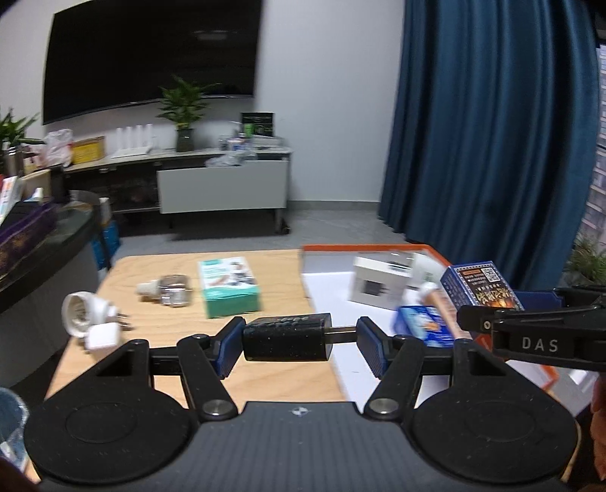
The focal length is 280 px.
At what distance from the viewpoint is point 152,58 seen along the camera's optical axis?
1.130 meters

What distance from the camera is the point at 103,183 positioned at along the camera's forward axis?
45.12 inches

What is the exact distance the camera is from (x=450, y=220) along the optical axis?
4.174 feet

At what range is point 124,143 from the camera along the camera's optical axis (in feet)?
4.293

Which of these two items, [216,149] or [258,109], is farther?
[258,109]

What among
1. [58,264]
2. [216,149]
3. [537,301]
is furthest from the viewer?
[216,149]

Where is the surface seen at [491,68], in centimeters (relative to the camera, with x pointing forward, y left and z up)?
(86.4, -87.0, 88.4)

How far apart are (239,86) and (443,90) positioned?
43.72 inches

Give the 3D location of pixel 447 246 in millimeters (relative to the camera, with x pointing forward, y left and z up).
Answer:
(1321, -738, 72)

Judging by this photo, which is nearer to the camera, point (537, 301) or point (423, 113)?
point (537, 301)

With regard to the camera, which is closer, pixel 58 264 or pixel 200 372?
pixel 200 372

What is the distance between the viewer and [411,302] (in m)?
0.392

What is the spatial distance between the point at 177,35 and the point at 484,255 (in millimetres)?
1980

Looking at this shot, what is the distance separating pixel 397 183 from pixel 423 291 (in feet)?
4.609

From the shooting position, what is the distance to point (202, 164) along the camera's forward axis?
4.067ft

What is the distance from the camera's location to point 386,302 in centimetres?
36.8

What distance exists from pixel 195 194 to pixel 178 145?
33.7 centimetres

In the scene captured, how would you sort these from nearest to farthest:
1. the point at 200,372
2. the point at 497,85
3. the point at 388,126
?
the point at 200,372 → the point at 497,85 → the point at 388,126

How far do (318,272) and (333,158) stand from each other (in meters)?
1.486

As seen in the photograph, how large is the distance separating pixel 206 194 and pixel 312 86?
94.0cm

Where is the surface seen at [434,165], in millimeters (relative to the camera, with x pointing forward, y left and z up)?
(1341, -706, 507)

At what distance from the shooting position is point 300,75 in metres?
1.442

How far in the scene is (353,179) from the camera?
6.090 ft
